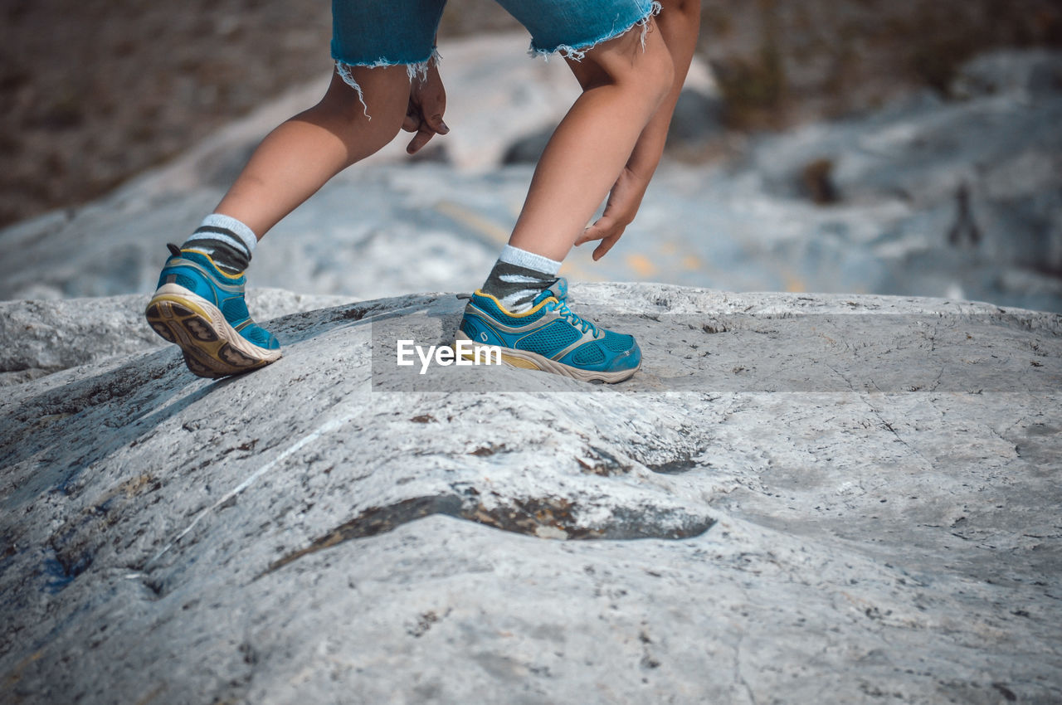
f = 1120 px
Query: Report the longest visible dimension of the white rubber sole at pixel (544, 362).
[a] 20 centimeters [b] 39 centimeters
Result: [a] 20 centimeters
Query: What's the end-to-end length of the blue sneaker at pixel (550, 337)?
[a] 21 centimeters [b] 10 centimeters
Result: [a] 21 centimeters
Query: Need depth of the blue sneaker at pixel (550, 337) from the camera.
[a] 279 centimeters [b] 130 centimeters [c] 409 centimeters [d] 190 centimeters
Result: [b] 130 centimeters
Query: How wide does the hand have to open to take the striped sock at pixel (519, 279)?
[a] 14 centimeters [b] 7 centimeters
Result: [b] 7 centimeters
Query: Please tell me the depth of the striped sock at pixel (519, 279) as seen from the camera.
[a] 225 centimeters [b] 125 centimeters
Result: [b] 125 centimeters
